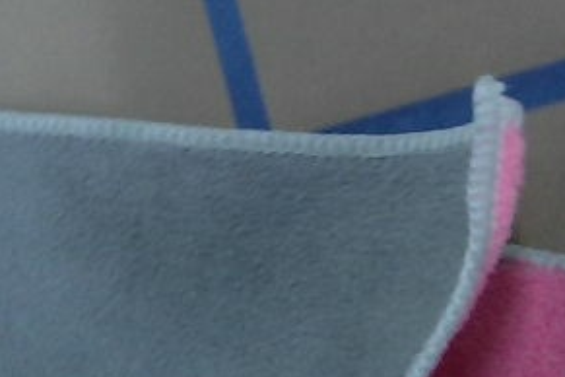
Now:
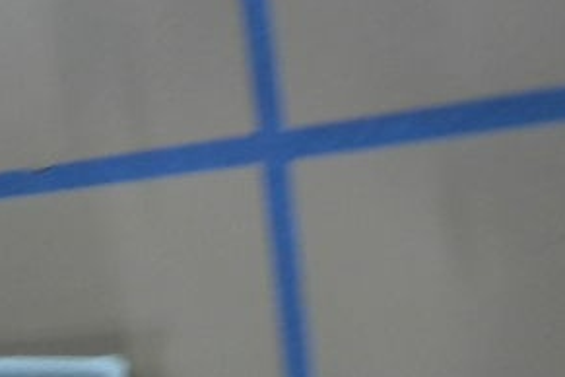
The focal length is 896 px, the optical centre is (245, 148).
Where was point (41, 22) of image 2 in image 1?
out of view
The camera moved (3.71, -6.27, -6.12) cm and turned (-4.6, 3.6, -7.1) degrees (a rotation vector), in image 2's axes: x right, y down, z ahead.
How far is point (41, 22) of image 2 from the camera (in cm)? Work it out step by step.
Match in image 1: out of view, so can't triangulate
Depth ~ 32.1 cm
